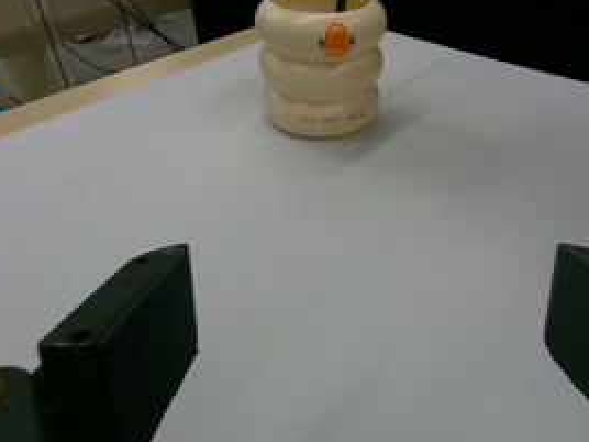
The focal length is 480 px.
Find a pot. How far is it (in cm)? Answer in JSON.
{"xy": [321, 62], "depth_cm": 35.6}
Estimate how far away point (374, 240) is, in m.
0.308
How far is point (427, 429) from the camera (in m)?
0.212
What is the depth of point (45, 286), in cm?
27.1
